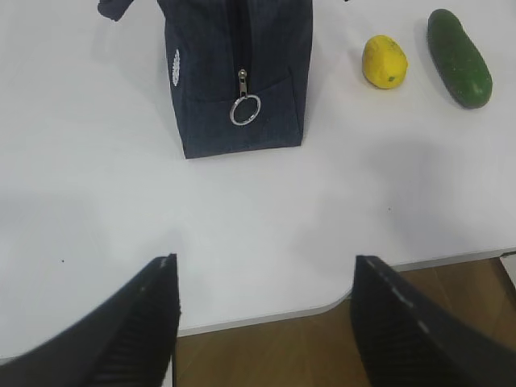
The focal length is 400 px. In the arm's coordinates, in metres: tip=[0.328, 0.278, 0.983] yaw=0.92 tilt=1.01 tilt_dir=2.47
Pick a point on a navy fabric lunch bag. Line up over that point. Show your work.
Navy fabric lunch bag: at (235, 72)
Going straight down, the gripper lands: below the picture
Error right in the picture: about -0.022 m
Error up in the picture: about 0.245 m
Picture right, in the arm's axes = (cos(yaw), sin(yaw)) = (cos(0.92), sin(0.92)) = (0.606, 0.796)
Picture up, in the arm's axes = (-sin(yaw), cos(yaw)) = (-0.796, 0.606)
Move = error right * picture right + error up * picture up = -0.022 * (0.606, 0.796) + 0.245 * (-0.796, 0.606) = (-0.208, 0.131) m
New position = tip + move = (0.328, 0.278) + (-0.208, 0.131) = (0.120, 0.409) m
Length of the move = sqrt((-0.208)^2 + 0.131^2) = 0.246 m
Lined up before moving (within 0.02 m)? 0.246 >= 0.02, so no
